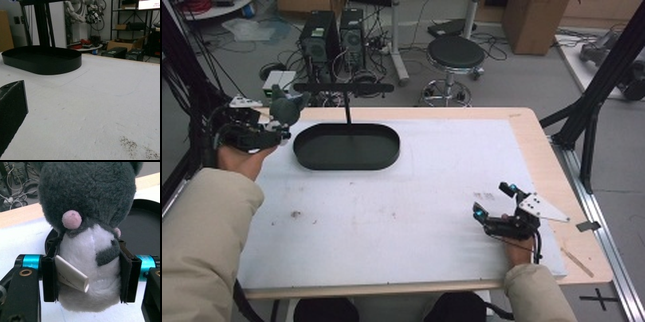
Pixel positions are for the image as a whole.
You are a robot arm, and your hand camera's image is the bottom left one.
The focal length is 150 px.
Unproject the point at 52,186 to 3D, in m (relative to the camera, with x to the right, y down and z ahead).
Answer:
(-0.014, -0.028, 0.072)

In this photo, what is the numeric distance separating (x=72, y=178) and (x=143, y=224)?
0.319m

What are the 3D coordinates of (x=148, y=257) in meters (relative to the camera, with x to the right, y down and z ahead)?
(0.041, 0.009, 0.090)

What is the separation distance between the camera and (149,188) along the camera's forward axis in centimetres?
43.6

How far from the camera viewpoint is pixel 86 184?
71 millimetres

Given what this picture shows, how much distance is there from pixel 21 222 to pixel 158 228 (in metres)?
0.335

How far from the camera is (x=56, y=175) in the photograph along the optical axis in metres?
0.070

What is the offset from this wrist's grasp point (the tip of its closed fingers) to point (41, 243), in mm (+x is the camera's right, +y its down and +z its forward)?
(-85, -4, 193)

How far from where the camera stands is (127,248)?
0.310m

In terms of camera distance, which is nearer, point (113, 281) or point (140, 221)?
point (113, 281)

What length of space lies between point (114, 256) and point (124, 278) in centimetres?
1.4

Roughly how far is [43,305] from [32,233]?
157 mm

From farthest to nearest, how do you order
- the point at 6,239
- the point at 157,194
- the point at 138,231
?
the point at 157,194
the point at 138,231
the point at 6,239

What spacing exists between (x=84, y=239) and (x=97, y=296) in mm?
33

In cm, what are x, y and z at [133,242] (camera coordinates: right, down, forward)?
(11.5, 0.2, 32.0)

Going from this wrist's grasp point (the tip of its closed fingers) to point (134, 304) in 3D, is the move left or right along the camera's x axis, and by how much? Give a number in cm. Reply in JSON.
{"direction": "right", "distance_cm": 8.8}

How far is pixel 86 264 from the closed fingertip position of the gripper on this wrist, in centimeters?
3.4

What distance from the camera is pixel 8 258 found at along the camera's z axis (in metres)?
0.283

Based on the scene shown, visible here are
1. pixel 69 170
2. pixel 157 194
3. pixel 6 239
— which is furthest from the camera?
pixel 157 194

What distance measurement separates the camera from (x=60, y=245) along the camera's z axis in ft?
0.290

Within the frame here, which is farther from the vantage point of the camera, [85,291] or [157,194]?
[157,194]

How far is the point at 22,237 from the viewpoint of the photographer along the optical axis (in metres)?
0.314

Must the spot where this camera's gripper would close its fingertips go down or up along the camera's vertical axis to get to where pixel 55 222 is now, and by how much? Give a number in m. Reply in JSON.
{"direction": "up", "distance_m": 0.019}

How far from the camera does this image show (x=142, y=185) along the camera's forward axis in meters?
0.482

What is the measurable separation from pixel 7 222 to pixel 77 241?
0.346 m

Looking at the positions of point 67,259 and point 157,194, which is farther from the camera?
point 157,194

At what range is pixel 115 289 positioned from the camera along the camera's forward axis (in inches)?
3.35
